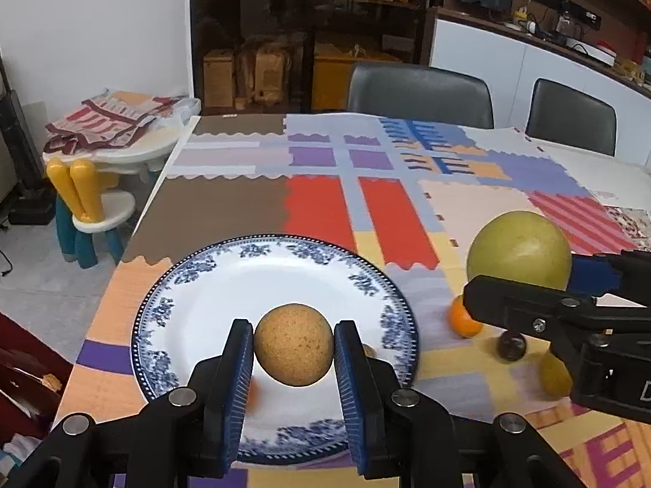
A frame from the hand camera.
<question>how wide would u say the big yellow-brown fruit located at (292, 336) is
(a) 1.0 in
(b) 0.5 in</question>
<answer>(a)</answer>
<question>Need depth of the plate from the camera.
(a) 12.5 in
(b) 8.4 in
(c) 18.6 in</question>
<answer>(a)</answer>
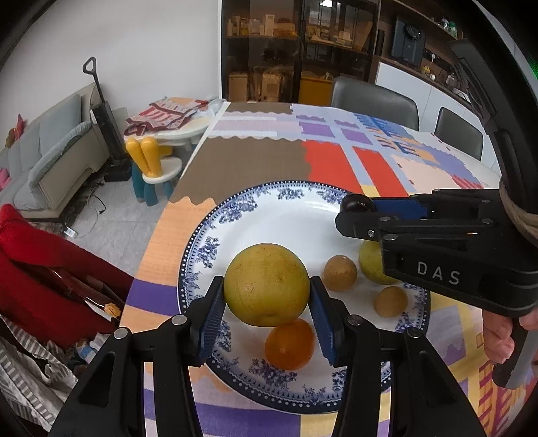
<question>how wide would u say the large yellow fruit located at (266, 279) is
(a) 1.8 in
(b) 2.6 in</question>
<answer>(a)</answer>
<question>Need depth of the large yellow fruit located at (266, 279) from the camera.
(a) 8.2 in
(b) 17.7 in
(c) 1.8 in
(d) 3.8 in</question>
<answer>(d)</answer>
